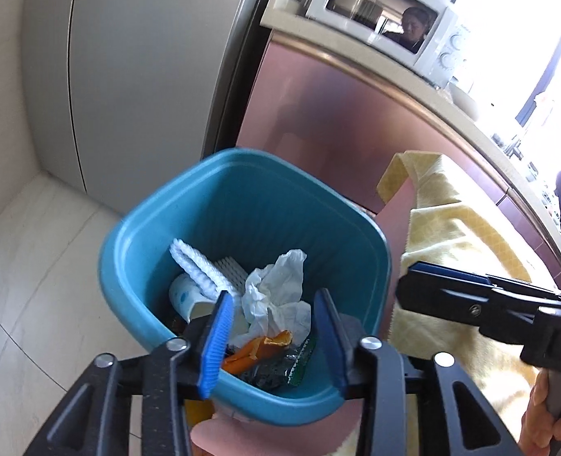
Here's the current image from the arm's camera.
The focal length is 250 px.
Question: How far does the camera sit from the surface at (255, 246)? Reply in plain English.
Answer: Roughly 29.0 cm.

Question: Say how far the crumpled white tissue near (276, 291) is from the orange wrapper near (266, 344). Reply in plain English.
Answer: About 5.7 cm.

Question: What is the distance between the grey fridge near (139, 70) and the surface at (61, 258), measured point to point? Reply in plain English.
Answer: I get 70.7 cm.

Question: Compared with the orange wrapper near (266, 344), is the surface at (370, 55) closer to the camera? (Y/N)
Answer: N

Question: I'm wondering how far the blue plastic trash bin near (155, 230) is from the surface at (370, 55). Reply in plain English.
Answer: Around 49.1 cm.

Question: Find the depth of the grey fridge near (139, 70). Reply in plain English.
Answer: About 41.9 cm.

